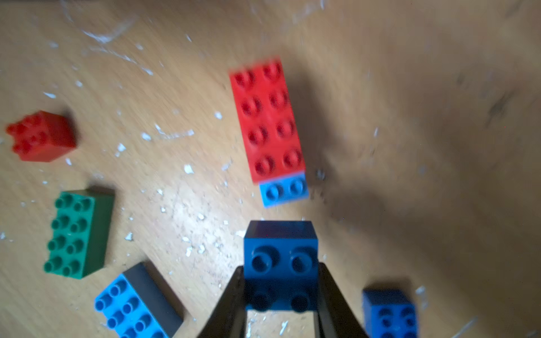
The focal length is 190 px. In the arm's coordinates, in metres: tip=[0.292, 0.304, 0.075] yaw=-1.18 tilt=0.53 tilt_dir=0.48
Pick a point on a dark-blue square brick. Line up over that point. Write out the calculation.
Dark-blue square brick: at (281, 257)
Spot straight below the gripper: (273, 276)
Gap right in the picture ~ 0.003 m
Gap up in the picture ~ 0.014 m
Picture right, in the arm's axes = (cos(yaw), sin(yaw)) = (cos(-1.18), sin(-1.18)) = (0.381, -0.925)
Picture up, in the arm's axes = (-sin(yaw), cos(yaw)) = (0.925, 0.381)
Move = gap right * picture right + gap up * picture up = 0.003 * (0.381, -0.925) + 0.014 * (0.925, 0.381) = (0.014, 0.003) m
New position = tip + move = (0.292, 0.304) + (0.014, 0.003) = (0.306, 0.307) m
Length of the move = sqrt(0.014**2 + 0.003**2) = 0.014 m
Lined up before moving (within 0.02 m)? 0.014 < 0.02, so yes
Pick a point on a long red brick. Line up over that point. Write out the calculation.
Long red brick: at (268, 120)
Spot straight below the gripper: (273, 276)
Gap right in the picture ~ -0.003 m
Gap up in the picture ~ 0.077 m
Picture right, in the arm's axes = (cos(yaw), sin(yaw)) = (cos(-1.18), sin(-1.18)) = (0.381, -0.925)
Picture up, in the arm's axes = (-sin(yaw), cos(yaw)) = (0.925, 0.381)
Move = gap right * picture right + gap up * picture up = -0.003 * (0.381, -0.925) + 0.077 * (0.925, 0.381) = (0.070, 0.032) m
New position = tip + move = (0.292, 0.304) + (0.070, 0.032) = (0.362, 0.336) m
Length of the move = sqrt(0.070**2 + 0.032**2) = 0.077 m
Lined up before moving (within 0.02 m)? 0.077 >= 0.02, so no
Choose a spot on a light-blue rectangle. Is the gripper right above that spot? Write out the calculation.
Light-blue rectangle: at (134, 304)
Spot straight below the gripper: (273, 276)
Gap right in the picture ~ -0.114 m
Gap up in the picture ~ -0.047 m
Picture right, in the arm's axes = (cos(yaw), sin(yaw)) = (cos(-1.18), sin(-1.18)) = (0.381, -0.925)
Picture up, in the arm's axes = (-sin(yaw), cos(yaw)) = (0.925, 0.381)
Move = gap right * picture right + gap up * picture up = -0.114 * (0.381, -0.925) + (-0.047) * (0.925, 0.381) = (-0.087, 0.088) m
New position = tip + move = (0.292, 0.304) + (-0.087, 0.088) = (0.205, 0.392) m
Length of the move = sqrt((-0.087)**2 + 0.088**2) = 0.124 m
Lined up (within 0.02 m)? 0.124 >= 0.02, so no
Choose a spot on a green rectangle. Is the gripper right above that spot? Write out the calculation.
Green rectangle: at (78, 234)
Spot straight below the gripper: (273, 276)
Gap right in the picture ~ -0.167 m
Gap up in the picture ~ 0.002 m
Picture right, in the arm's axes = (cos(yaw), sin(yaw)) = (cos(-1.18), sin(-1.18)) = (0.381, -0.925)
Picture up, in the arm's axes = (-sin(yaw), cos(yaw)) = (0.925, 0.381)
Move = gap right * picture right + gap up * picture up = -0.167 * (0.381, -0.925) + 0.002 * (0.925, 0.381) = (-0.062, 0.155) m
New position = tip + move = (0.292, 0.304) + (-0.062, 0.155) = (0.230, 0.459) m
Length of the move = sqrt((-0.062)**2 + 0.155**2) = 0.167 m
Lined up (within 0.02 m)? 0.167 >= 0.02, so no
